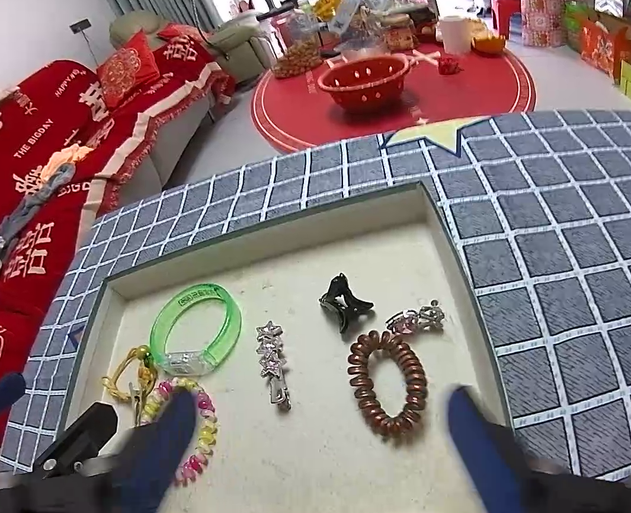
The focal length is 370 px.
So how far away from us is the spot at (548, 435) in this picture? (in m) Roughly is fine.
0.14 m

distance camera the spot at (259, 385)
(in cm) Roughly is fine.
21 cm

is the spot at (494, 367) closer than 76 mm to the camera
no

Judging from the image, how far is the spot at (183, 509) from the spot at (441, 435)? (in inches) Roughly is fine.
6 in

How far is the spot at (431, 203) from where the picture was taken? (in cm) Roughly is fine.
23 cm

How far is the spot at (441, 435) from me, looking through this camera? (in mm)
161 mm

